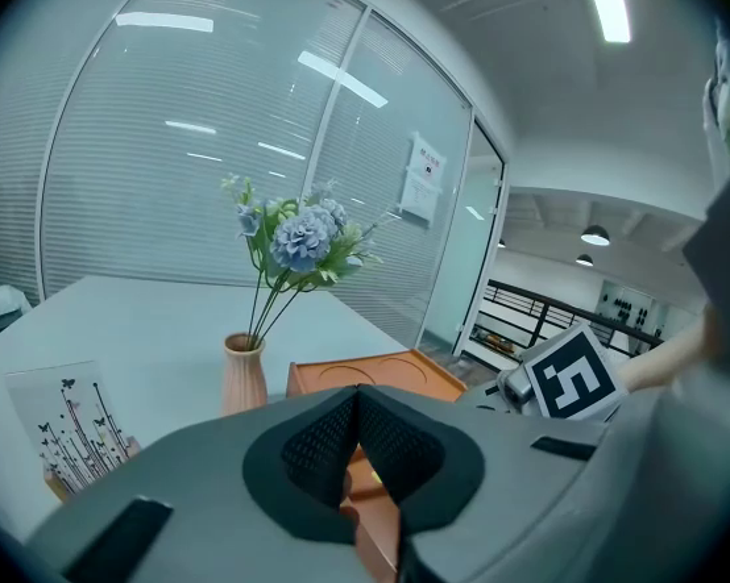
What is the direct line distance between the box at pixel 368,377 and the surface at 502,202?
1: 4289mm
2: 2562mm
2
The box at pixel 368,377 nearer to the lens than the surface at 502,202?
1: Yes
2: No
1
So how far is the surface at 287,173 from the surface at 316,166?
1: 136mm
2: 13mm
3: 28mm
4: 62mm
1
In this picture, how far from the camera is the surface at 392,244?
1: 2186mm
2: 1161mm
2
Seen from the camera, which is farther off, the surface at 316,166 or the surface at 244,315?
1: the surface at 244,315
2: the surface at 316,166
2
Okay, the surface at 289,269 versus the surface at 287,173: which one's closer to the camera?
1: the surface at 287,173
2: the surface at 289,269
2
